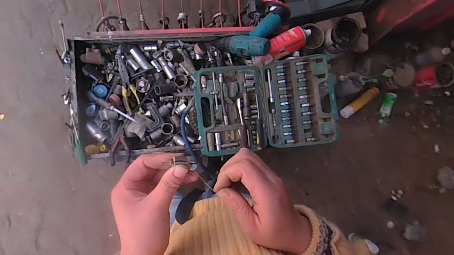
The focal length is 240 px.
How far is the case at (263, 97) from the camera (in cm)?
65.9
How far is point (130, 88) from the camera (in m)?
0.686
